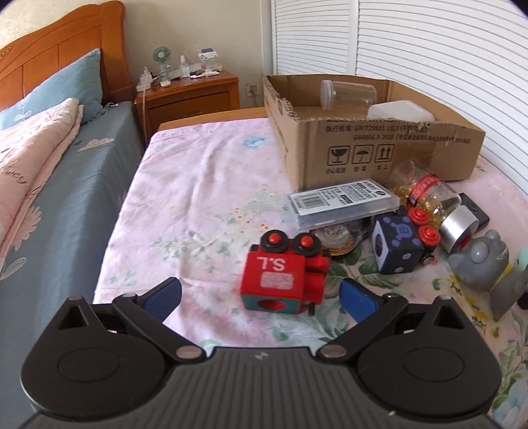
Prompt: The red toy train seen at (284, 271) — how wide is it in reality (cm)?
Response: About 5 cm.

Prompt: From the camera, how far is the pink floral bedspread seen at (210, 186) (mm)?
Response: About 249 mm.

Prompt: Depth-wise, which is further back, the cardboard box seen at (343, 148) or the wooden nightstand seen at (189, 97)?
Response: The wooden nightstand.

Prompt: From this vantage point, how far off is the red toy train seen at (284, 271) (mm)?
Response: About 135 mm.

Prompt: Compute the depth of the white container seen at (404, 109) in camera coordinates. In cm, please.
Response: About 26 cm.

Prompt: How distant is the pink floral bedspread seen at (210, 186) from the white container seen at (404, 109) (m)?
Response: About 0.27 m.

